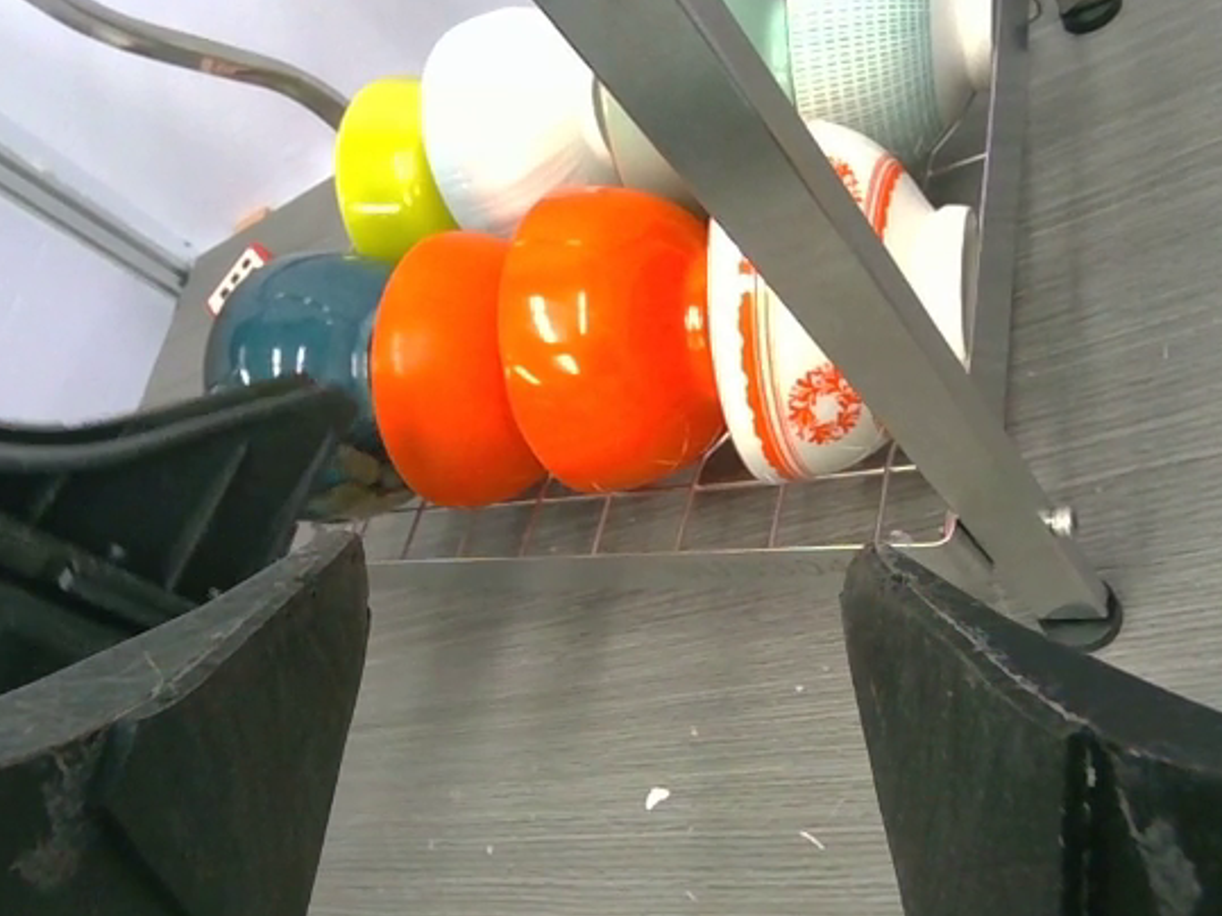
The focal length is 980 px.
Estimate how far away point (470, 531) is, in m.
0.49
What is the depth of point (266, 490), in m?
0.30
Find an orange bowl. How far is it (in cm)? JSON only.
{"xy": [604, 275], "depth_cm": 30.5}
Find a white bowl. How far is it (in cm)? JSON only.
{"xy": [805, 431], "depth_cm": 26.8}
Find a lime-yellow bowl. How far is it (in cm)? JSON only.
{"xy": [384, 182], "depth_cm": 44.0}
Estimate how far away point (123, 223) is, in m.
0.93
